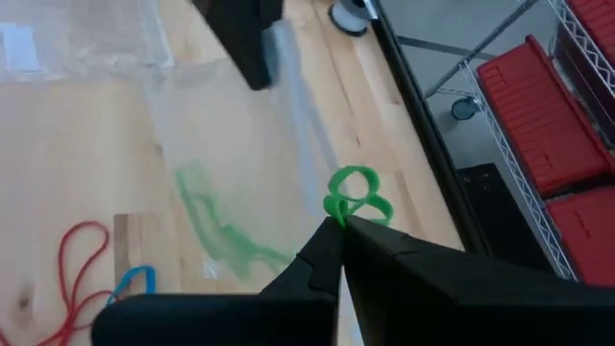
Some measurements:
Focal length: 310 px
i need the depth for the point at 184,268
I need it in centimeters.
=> 24.6 centimeters
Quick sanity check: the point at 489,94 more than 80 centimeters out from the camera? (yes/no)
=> yes
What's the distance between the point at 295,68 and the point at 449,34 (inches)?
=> 86.9 inches
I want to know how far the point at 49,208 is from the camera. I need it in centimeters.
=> 22.7 centimeters
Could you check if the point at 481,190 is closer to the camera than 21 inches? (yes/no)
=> no
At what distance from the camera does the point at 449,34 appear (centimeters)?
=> 216.6 centimeters
